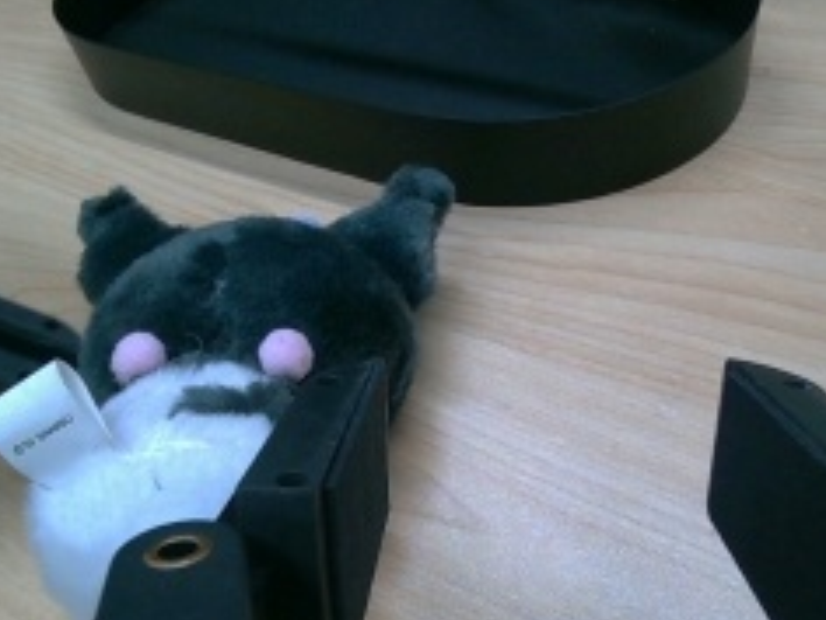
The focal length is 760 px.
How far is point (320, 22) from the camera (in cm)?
33.2
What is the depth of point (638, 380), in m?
0.19
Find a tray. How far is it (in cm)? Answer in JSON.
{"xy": [547, 85], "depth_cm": 27.7}
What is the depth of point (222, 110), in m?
0.27
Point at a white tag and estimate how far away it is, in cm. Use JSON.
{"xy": [43, 429], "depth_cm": 13.7}
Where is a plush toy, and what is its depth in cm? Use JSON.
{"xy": [246, 302], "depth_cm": 15.2}
